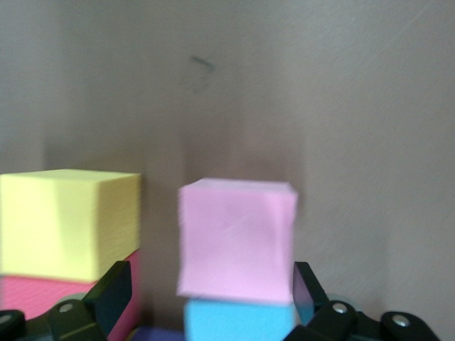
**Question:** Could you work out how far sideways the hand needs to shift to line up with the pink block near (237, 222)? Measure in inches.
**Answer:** 0.6 inches to the right

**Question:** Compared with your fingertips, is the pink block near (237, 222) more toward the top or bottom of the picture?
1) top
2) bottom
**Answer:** 1)

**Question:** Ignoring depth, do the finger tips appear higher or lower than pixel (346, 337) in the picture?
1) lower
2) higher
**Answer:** 2)

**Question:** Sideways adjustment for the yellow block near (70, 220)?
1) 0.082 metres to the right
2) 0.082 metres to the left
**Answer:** 2)

